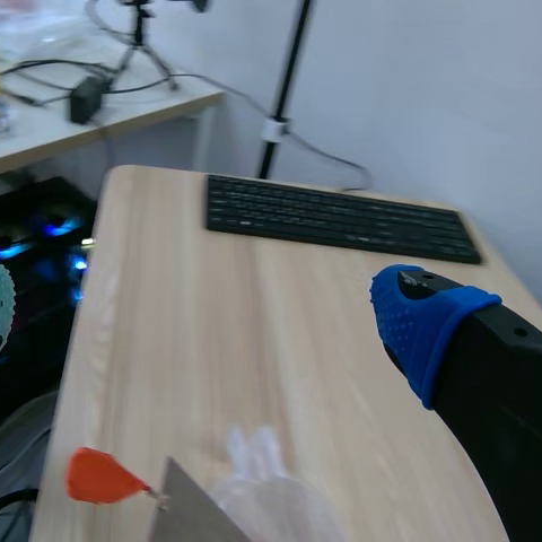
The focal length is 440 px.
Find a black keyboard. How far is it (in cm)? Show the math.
Pixel: (247, 208)
Edges: (207, 202), (469, 236)
Apparent size = √((469 − 207)² + (236 − 202)²) = 264 px
Physical size ≈ 40.5 cm
Distance from the camera = focal length × physical size ÷ apparent size = 440 × 40.5 ÷ 264 = 67.5 cm
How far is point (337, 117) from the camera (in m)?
0.820
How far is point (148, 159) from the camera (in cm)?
105.5
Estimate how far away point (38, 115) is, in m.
0.749
